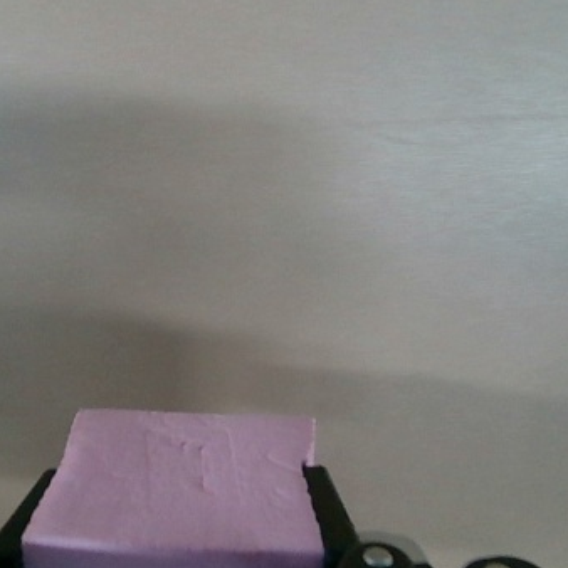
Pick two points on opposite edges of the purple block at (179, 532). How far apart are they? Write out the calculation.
Actual size ≈ 5.6 cm
Opposite edges: (26, 532), (318, 532)
Size in the image = 318 - 26 = 292 px
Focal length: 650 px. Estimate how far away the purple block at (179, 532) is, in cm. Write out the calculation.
Distance from the camera = focal length · actual size / size in the image = 650 · 5.6 / 292 = 12.5 cm
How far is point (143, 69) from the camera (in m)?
0.23
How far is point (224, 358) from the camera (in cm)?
24.6
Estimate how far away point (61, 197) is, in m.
0.24
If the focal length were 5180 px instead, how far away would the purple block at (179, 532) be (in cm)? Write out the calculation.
Distance from the camera = focal length · actual size / size in the image = 5180 · 5.6 / 292 = 99.3 cm
